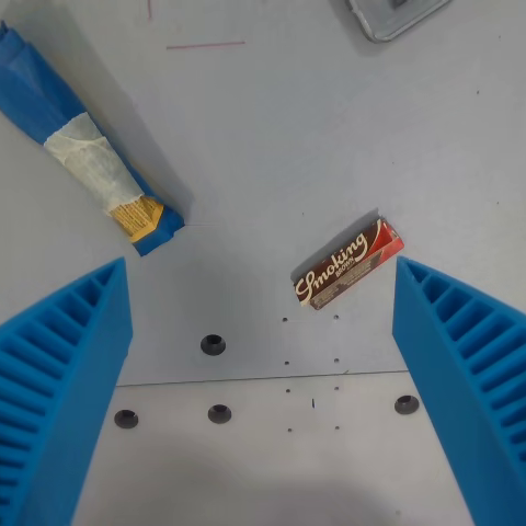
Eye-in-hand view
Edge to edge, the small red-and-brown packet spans 2.5 cm.
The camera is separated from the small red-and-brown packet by 42.5 cm.
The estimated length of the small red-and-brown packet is 7.6 cm.
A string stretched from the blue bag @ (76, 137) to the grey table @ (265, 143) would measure 11.3 cm.
